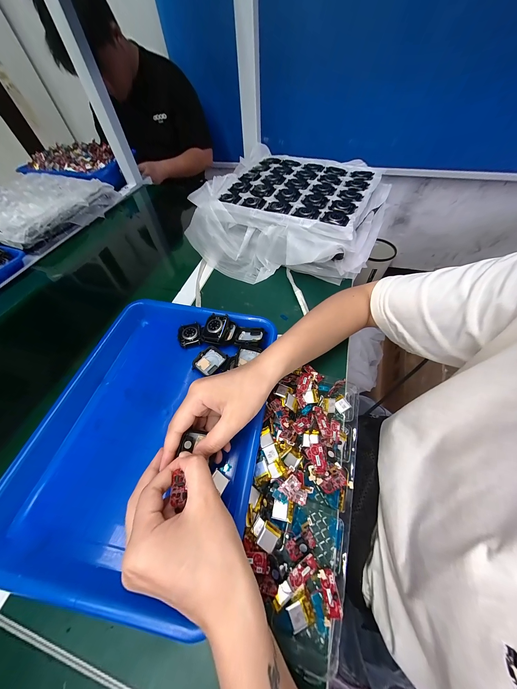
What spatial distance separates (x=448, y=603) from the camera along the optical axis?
0.170 meters

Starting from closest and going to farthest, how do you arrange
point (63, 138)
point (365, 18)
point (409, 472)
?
point (409, 472) < point (365, 18) < point (63, 138)

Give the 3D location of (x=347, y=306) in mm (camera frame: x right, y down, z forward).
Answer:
(127, -54, 311)

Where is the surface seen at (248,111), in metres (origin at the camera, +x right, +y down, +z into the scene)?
(-0.025, -0.556, 0.522)

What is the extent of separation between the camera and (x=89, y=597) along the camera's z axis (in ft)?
0.586

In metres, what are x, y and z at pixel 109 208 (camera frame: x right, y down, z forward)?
(-0.442, -0.404, 0.648)

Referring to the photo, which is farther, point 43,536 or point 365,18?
point 365,18

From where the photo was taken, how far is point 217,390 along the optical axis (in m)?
0.214

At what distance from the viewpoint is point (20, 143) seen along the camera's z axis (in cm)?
110.1

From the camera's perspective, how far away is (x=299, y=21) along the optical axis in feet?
1.408

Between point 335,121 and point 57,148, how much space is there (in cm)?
95.5

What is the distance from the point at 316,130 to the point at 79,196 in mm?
870

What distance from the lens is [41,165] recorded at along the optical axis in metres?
0.702

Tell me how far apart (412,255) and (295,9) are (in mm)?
1046

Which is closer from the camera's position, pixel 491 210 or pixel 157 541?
pixel 157 541

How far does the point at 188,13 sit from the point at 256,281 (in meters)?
0.973

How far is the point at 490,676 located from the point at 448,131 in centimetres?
103.1

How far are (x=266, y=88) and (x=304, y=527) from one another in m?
1.082

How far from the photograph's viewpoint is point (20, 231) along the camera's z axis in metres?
0.504

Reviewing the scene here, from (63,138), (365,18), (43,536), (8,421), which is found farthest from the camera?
(63,138)

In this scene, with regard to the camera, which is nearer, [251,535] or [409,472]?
[251,535]

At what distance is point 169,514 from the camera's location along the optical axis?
189mm

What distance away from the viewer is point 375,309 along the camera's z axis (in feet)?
0.981
